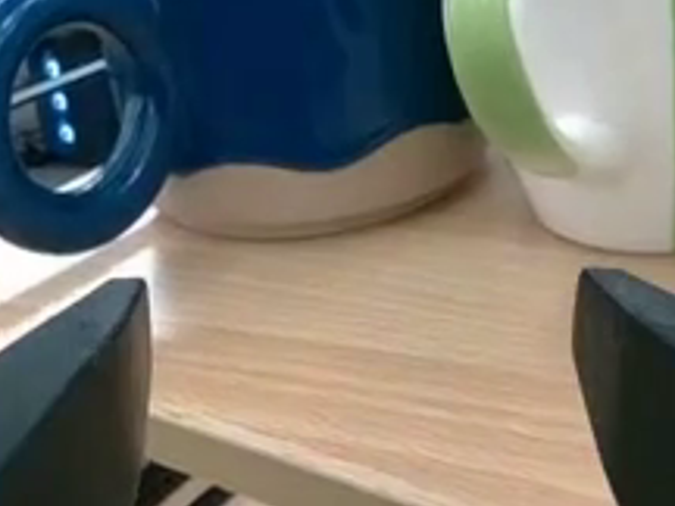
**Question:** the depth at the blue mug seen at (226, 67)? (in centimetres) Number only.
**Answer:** 24.3

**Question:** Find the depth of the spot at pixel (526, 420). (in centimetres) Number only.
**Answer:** 18.8

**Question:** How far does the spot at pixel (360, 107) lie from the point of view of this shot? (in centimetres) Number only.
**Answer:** 25.1

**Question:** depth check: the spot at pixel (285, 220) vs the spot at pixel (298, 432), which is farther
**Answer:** spot at pixel (285, 220)

